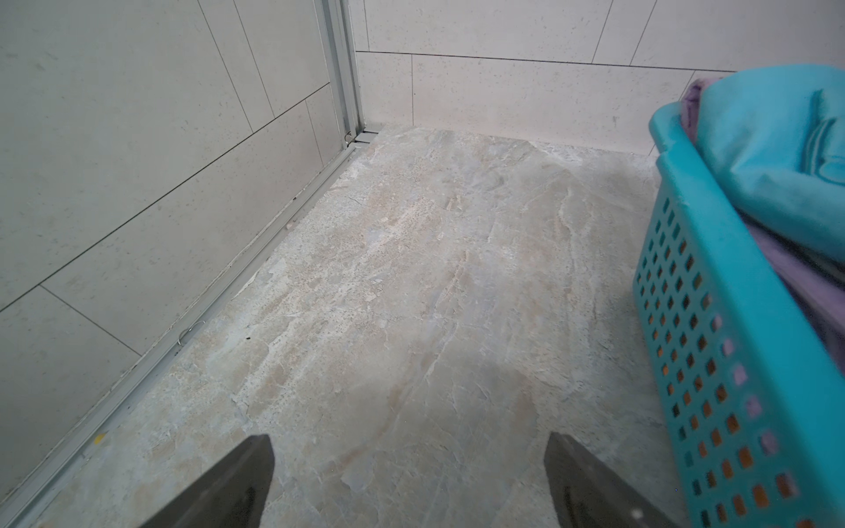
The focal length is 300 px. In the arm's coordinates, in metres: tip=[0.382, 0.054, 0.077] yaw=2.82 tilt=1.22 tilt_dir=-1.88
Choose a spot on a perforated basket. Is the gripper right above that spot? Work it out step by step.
Perforated basket: at (749, 378)
Spot straight below the gripper: (422, 480)
Offset right in the image: about 0.109 m
Offset up in the image: about 0.012 m
Image right, in the arm's axes = (cos(yaw), sin(yaw)) = (cos(2.82), sin(2.82)) = (-0.949, 0.316)
Image up, in the arm's axes = (-sin(yaw), cos(yaw)) = (-0.316, -0.949)
Move = offset right * image right + offset up * image up = 0.109 * (-0.949, 0.316) + 0.012 * (-0.316, -0.949) = (-0.107, 0.023) m
Goal = tip + move = (0.382, 0.054) + (-0.107, 0.023) = (0.275, 0.077) m
Distance to move = sqrt((-0.107)^2 + 0.023^2) = 0.109 m
Lined up (within 0.02 m)? 0.109 >= 0.02, so no
